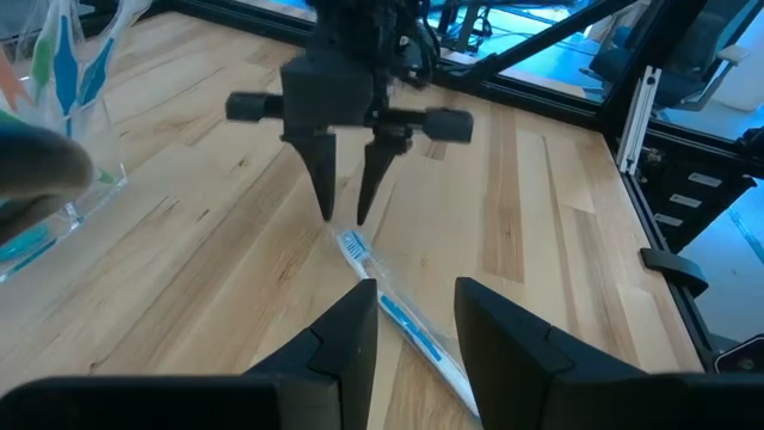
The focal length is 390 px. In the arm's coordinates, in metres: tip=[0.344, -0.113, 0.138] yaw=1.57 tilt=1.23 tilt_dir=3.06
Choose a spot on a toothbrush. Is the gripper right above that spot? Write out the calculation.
Toothbrush: pixel (356, 252)
Where the gripper would land: below the image
Error right in the image ≈ -0.003 m
Error up in the image ≈ 0.148 m
Image right, in the arm's axes = (cos(yaw), sin(yaw)) = (cos(1.57), sin(1.57)) = (0.001, 1.000)
Image up, in the arm's axes = (-sin(yaw), cos(yaw)) = (-1.000, 0.001)
Move = error right × image right + error up × image up = -0.003 × (0.001, 1.000) + 0.148 × (-1.000, 0.001) = (-0.148, -0.003) m
New position = tip + move = (0.344, -0.113) + (-0.148, -0.003) = (0.196, -0.116) m
Length of the move = √((-0.148)² + (-0.003)²) = 0.148 m
Lined up (within 0.02 m)? 0.148 ≥ 0.02, so no
